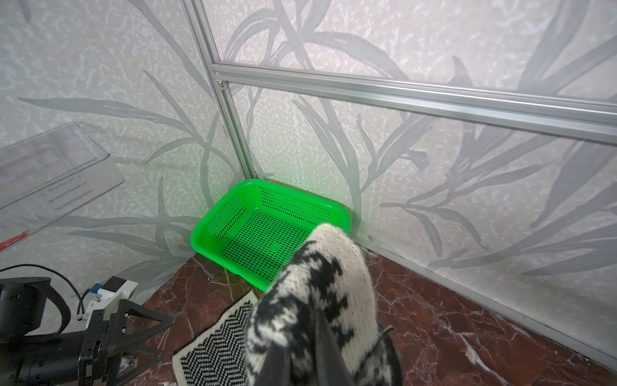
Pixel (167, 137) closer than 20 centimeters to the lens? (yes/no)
no
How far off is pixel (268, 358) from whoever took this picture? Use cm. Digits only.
6.5
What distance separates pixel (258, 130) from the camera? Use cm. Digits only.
61.9
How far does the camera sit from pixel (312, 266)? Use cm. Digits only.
8.7
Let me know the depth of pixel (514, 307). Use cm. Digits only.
45.4
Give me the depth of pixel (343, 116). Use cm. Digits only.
43.6
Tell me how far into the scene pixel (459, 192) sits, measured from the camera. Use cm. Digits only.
39.2
